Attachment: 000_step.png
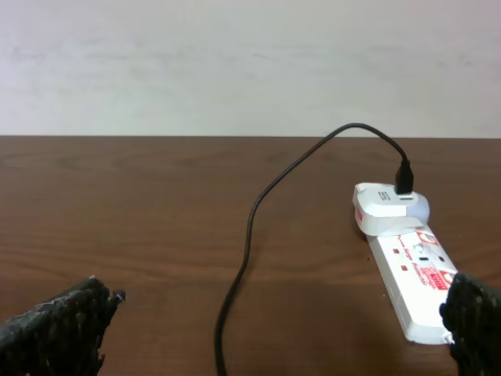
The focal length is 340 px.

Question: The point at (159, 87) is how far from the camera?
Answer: Roughly 58.9 cm.

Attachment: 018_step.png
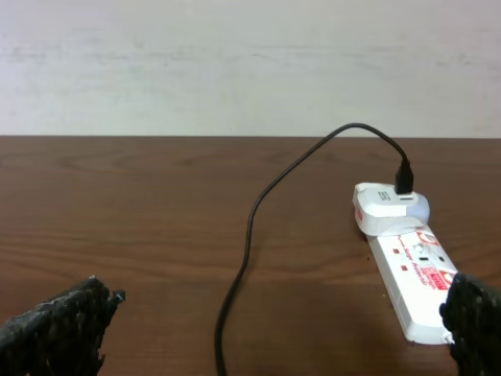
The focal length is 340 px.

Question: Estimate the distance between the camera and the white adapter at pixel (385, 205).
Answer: Depth: 33.0 cm.

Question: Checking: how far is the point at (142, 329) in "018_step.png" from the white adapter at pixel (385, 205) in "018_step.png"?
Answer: 25.0 cm

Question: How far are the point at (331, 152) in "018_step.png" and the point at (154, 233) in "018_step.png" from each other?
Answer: 31.2 cm or so.

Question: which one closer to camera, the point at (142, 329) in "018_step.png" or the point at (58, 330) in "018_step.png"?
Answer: It's the point at (58, 330) in "018_step.png".

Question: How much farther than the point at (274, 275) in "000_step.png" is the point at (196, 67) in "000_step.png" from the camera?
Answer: Roughly 23.8 cm.

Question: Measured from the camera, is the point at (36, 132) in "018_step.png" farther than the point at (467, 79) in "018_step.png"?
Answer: Yes.

